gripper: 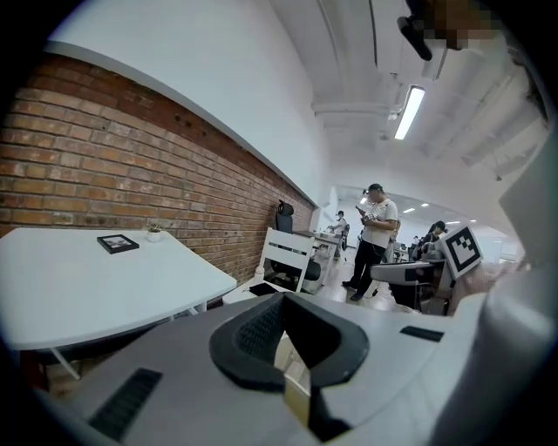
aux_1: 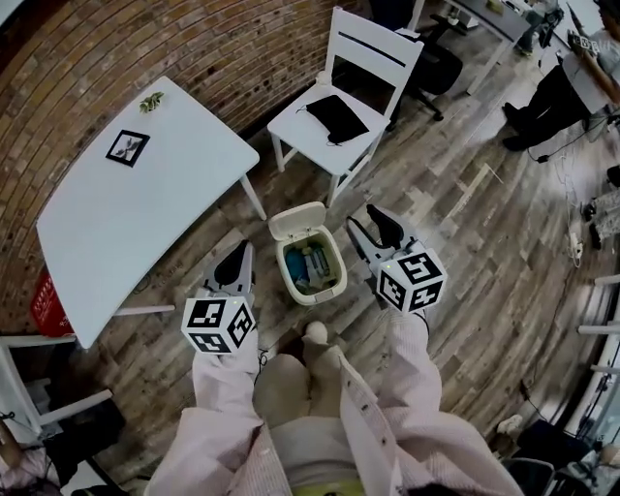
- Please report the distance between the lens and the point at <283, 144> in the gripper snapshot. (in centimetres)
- approximately 122 centimetres
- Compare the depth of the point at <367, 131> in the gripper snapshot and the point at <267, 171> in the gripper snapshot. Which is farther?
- the point at <367, 131> in the gripper snapshot
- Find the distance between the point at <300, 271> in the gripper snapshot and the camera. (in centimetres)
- approximately 131 centimetres
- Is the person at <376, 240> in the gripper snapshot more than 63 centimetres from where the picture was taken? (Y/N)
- Y
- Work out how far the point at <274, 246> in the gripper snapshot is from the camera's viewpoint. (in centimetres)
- approximately 99 centimetres
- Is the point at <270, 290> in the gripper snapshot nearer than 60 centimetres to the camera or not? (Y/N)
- N
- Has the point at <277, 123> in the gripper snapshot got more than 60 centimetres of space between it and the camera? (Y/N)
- Y
